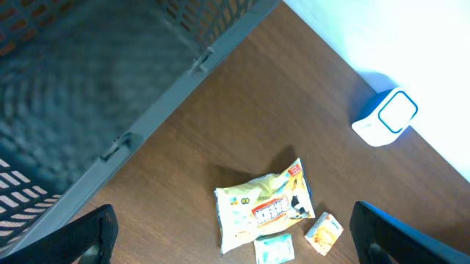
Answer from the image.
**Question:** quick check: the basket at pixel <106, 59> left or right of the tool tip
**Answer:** Left

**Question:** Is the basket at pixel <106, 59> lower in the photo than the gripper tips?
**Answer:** No

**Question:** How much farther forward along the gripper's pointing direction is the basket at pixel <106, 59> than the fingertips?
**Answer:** 37 centimeters

